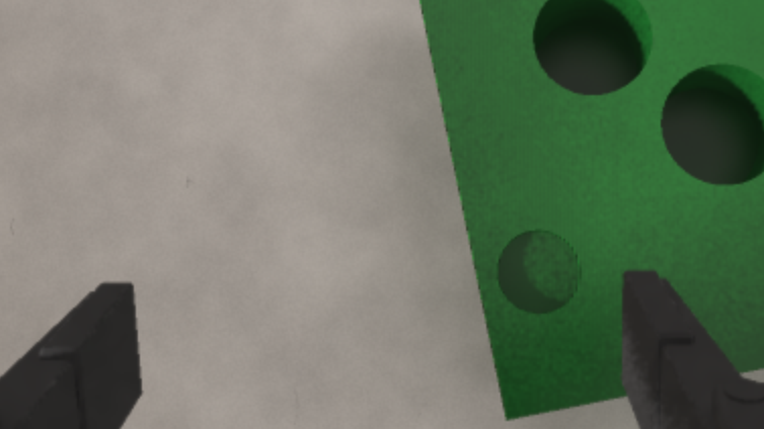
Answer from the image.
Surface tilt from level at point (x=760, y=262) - 0°
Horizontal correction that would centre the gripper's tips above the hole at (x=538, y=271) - 3 cm
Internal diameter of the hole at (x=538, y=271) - 2 cm
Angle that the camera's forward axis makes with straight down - 9°
